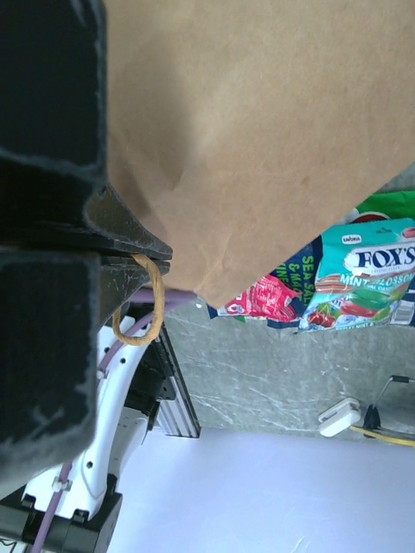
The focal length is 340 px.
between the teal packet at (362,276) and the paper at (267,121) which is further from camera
The teal packet
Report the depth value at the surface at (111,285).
8.3 cm
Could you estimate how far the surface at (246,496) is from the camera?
75.7 cm
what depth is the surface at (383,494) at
71.1 cm
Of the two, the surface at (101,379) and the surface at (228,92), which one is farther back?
The surface at (101,379)
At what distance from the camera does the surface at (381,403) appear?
64.3 cm
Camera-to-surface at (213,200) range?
16.1 cm
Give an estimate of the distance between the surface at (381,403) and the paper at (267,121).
66.6 cm
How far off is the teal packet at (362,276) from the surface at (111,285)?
35.3 cm
